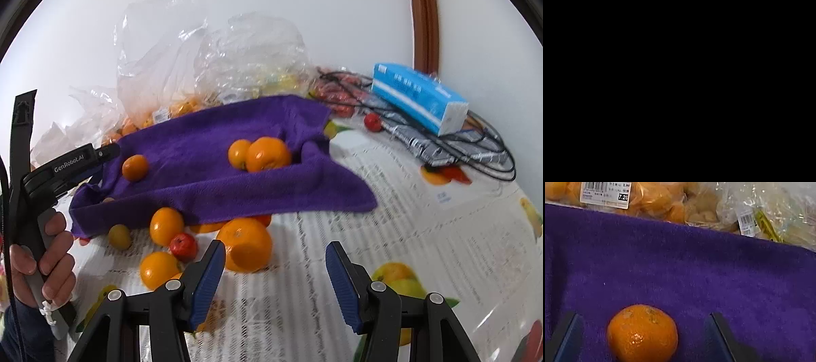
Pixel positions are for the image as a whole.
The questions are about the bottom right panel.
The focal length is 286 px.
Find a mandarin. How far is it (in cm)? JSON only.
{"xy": [642, 337], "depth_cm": 15.4}
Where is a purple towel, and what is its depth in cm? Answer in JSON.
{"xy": [695, 276], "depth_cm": 25.8}
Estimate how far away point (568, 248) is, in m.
0.231
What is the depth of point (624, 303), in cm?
21.0
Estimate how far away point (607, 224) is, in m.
0.242
